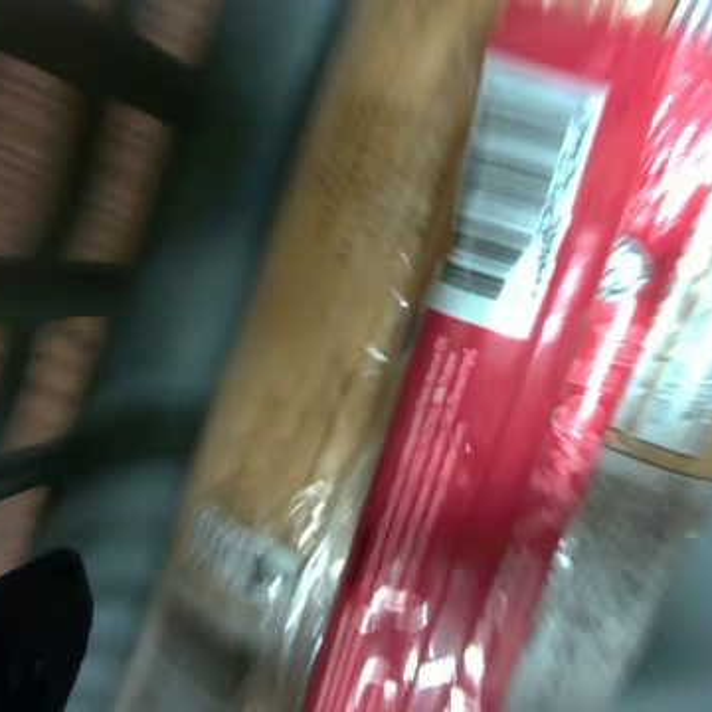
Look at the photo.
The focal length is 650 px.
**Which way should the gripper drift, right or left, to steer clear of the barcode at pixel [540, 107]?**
left

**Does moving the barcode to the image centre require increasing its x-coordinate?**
no

